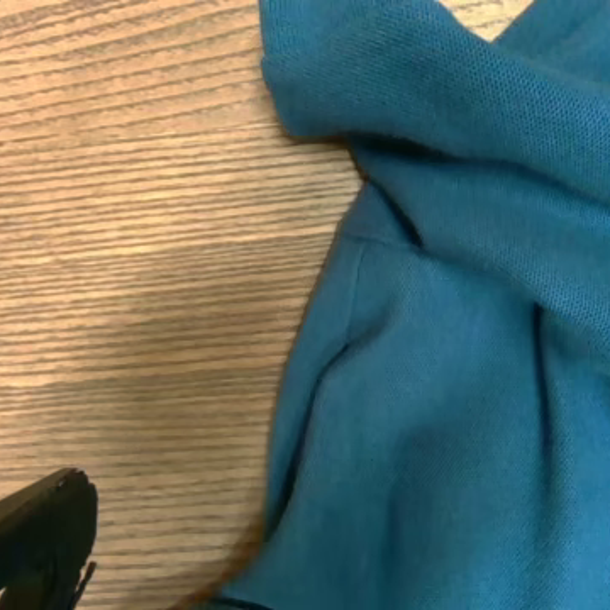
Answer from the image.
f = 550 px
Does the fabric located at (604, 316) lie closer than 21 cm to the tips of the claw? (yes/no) yes
